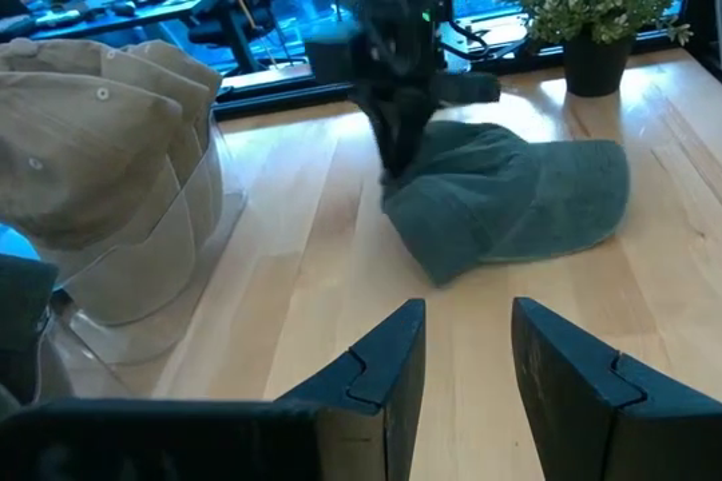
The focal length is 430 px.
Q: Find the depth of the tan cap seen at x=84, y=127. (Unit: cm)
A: 30.2cm.
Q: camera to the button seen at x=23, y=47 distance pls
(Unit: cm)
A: 34.5cm.
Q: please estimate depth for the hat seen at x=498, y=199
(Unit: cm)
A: 35.1cm.
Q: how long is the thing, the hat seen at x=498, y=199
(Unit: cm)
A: 20.7cm.
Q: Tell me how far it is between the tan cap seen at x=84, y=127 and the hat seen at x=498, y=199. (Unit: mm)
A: 306mm.
